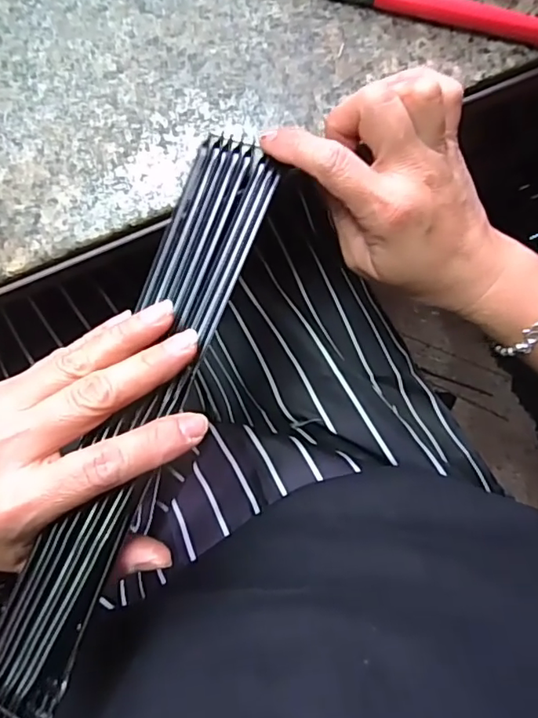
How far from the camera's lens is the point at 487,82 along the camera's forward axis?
0.884ft

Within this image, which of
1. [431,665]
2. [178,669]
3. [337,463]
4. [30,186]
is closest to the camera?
[431,665]

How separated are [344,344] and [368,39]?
0.213 metres

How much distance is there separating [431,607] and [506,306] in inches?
5.76

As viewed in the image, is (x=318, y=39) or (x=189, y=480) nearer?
(x=318, y=39)

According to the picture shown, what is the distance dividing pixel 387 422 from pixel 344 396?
3.4 cm

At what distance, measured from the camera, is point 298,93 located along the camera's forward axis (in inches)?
10.52

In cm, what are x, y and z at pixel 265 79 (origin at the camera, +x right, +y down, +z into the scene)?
(-0.2, -14.1, 26.7)

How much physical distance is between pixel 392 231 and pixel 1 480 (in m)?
0.192

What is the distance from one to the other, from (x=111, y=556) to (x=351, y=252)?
7.00 inches

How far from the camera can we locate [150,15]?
0.264 metres

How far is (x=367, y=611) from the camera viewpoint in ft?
0.801

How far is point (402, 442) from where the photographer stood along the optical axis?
0.383 meters

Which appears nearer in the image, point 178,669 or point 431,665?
point 431,665

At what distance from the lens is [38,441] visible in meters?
0.215

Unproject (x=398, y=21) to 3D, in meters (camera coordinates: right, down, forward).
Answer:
(0.065, -0.170, 0.265)

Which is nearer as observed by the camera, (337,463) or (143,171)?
(143,171)

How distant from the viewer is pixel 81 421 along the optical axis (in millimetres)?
217

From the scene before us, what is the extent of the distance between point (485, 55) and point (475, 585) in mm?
251

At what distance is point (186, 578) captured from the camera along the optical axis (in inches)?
13.36

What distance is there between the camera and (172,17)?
0.263 meters

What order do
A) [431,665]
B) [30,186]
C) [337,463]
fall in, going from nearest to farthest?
[431,665] → [30,186] → [337,463]

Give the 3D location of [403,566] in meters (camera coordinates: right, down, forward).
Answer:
(0.062, 0.095, 0.267)
